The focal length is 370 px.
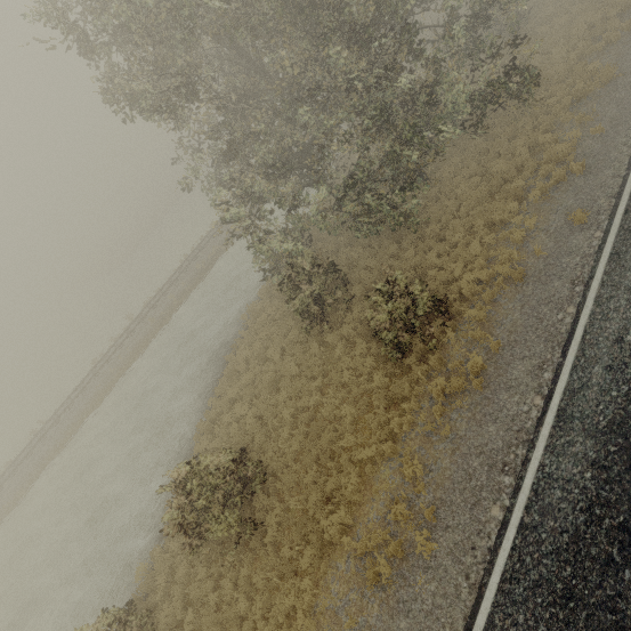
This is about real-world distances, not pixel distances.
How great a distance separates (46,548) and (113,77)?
924 inches

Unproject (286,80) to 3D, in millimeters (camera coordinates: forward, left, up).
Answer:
(15336, 1158, 9609)

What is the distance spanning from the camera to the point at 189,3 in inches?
398

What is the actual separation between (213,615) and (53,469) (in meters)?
21.7

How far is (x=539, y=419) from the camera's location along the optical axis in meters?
8.87

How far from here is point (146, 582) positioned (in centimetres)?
1307

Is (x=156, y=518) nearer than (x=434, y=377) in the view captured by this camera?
No

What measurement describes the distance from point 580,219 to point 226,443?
50.6 feet

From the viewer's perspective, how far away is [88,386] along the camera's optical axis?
29183 mm

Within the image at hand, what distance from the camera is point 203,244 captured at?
34054 mm

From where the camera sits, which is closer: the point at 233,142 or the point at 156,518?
the point at 233,142

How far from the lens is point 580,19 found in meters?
19.8

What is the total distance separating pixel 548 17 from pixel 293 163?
19.0 m

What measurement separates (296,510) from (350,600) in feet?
10.7

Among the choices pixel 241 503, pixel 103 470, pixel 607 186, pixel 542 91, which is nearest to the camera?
pixel 241 503

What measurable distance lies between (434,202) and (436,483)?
12803 mm

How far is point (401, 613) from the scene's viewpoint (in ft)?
26.5

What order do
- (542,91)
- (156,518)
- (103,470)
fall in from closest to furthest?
(156,518) → (542,91) → (103,470)

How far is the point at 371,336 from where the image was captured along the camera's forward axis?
14160 mm

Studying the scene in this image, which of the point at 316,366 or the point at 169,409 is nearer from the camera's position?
the point at 316,366

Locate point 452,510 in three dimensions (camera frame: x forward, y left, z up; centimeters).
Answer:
(877, -337, -481)

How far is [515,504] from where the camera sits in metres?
7.98
